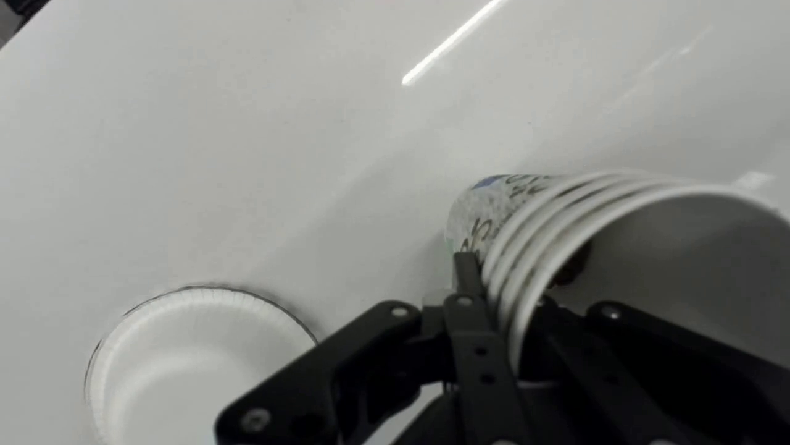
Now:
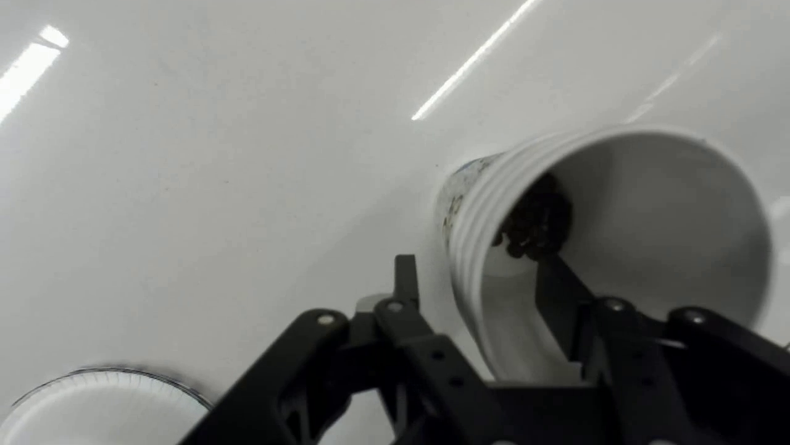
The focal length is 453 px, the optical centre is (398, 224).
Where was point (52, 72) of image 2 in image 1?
out of view
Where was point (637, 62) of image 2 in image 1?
[713, 43]
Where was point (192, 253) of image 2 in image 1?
[300, 185]
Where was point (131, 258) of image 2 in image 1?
[244, 186]
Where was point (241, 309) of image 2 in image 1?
[338, 241]
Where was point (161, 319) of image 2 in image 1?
[265, 245]
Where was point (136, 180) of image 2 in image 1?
[256, 113]
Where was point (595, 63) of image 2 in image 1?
[678, 41]
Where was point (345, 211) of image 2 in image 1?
[443, 157]
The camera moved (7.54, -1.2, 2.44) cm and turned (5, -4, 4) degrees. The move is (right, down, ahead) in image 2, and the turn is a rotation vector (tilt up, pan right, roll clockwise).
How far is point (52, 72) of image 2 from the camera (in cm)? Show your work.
In image 1: out of view, so can't triangulate
Depth ≈ 23.0 cm
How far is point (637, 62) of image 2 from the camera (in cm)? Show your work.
In image 1: (713, 43)
Lens distortion: small
Without the rotation = (713, 43) rotated by (-5, 4, -4) degrees = (738, 57)
Disparity in x = 738 - 637 = 101 px
Pixels from centre = 738 - 398 = 340 px
Depth = (focal length * move right - pixels from centre * move ahead) / disparity = (453 * 7.54 - 340 * 2.44) / 101 = (3415.62 - 829.6) / 101 = 2586.02 / 101 = 25.6 cm
